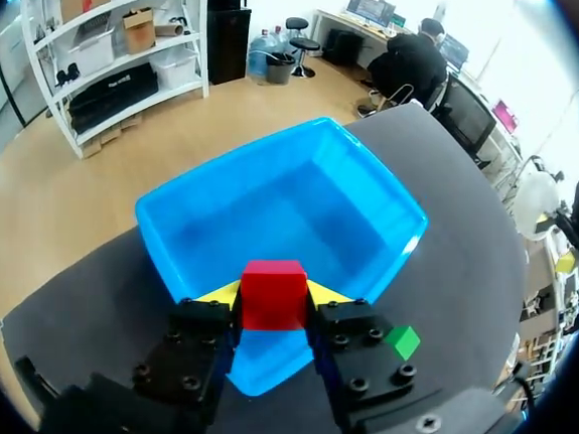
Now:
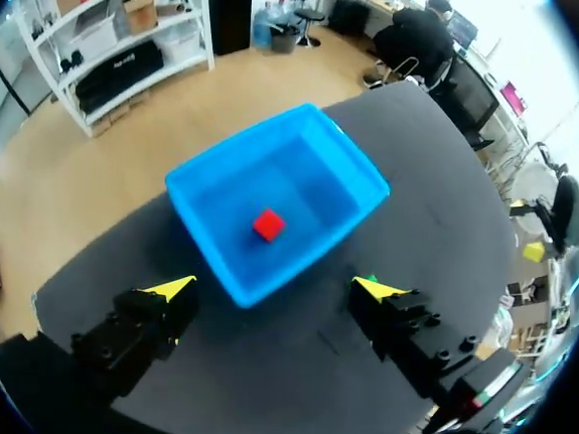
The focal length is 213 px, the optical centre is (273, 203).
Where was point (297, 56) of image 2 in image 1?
[292, 87]
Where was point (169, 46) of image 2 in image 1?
[165, 70]
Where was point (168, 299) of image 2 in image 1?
on the gripper
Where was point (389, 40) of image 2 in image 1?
[384, 68]
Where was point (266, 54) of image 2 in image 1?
[261, 84]
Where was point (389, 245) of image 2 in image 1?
[418, 287]
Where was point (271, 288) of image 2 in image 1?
[286, 371]
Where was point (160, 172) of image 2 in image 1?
hidden
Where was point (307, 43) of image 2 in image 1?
[302, 74]
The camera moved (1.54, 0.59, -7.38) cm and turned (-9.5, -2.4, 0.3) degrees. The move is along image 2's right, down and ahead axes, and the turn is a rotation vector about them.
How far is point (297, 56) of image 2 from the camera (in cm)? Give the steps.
Match in image 1: (292, 87)
Lens distortion: too large to triangulate
Estimated depth ≈ 156.2 cm
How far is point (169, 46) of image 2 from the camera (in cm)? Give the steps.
Match in image 1: (165, 70)
Lens distortion: too large to triangulate
Estimated depth ≈ 103.5 cm
